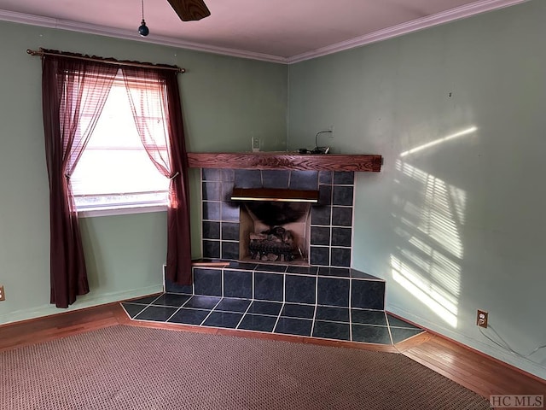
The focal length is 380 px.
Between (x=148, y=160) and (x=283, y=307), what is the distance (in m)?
1.81

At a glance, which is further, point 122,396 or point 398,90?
point 398,90

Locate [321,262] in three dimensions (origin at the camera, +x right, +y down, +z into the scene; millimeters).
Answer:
(466, 556, 3660)

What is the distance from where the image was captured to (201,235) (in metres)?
3.86

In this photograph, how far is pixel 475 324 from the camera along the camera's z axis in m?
2.70

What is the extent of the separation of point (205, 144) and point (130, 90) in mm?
835

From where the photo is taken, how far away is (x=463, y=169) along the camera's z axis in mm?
2695

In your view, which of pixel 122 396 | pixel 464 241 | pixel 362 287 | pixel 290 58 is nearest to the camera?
pixel 122 396

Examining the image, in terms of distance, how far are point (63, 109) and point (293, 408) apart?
271 centimetres

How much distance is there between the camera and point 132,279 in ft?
11.6

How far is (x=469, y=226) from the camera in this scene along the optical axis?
2.69m

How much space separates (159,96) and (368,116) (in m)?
1.87

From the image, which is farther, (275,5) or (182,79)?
(182,79)

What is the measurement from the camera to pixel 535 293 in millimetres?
2381

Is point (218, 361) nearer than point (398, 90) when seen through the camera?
Yes

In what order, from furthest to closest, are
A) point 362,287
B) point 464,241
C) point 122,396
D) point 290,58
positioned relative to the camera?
point 290,58, point 362,287, point 464,241, point 122,396

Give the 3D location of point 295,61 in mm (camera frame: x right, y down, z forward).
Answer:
(239, -1519, 4004)

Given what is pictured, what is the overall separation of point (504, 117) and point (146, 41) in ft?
9.43

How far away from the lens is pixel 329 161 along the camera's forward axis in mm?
3281

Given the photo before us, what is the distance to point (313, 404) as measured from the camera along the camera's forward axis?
6.93 ft

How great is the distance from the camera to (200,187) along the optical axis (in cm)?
381

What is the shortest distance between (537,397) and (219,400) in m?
1.84

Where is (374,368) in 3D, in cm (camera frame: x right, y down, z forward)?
(67, 107, 247)
